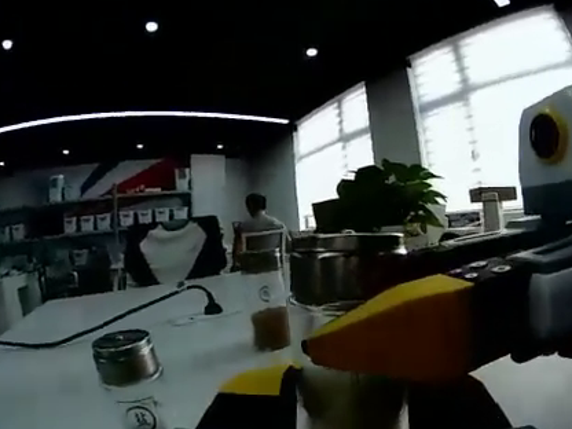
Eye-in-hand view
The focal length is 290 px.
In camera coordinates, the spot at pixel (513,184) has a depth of 69.5 in.
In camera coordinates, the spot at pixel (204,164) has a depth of 210.7 in.
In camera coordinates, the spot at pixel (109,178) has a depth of 178.2 in.
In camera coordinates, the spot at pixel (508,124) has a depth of 69.5 in.
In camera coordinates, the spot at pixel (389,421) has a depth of 3.2 in.
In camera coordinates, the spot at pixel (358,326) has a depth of 2.6 in.
